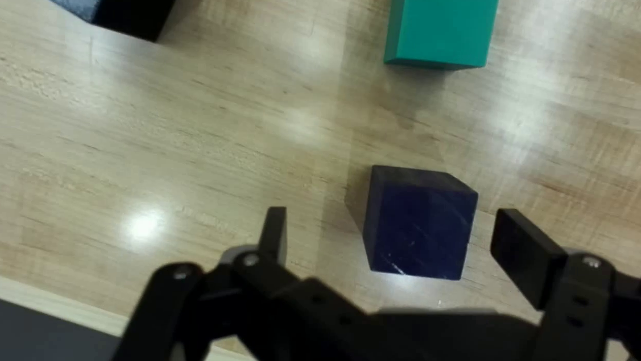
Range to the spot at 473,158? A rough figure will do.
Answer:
Approximately 242 mm
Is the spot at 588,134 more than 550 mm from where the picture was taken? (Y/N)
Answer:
N
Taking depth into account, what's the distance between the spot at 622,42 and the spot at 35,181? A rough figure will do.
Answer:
Approximately 379 mm
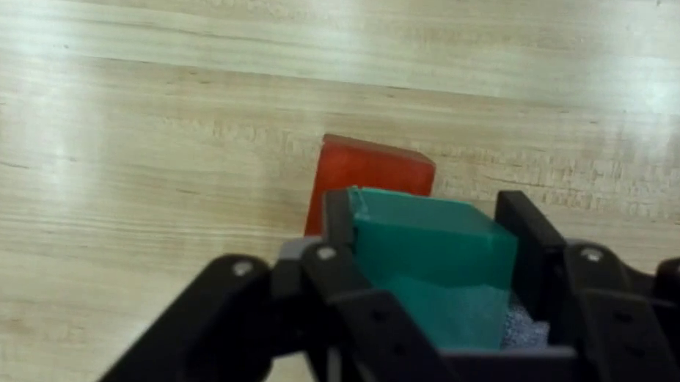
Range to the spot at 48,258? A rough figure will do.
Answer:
Approximately 291 mm
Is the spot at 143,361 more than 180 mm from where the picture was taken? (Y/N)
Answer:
N
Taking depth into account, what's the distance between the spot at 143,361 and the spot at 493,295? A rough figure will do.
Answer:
Approximately 100 mm
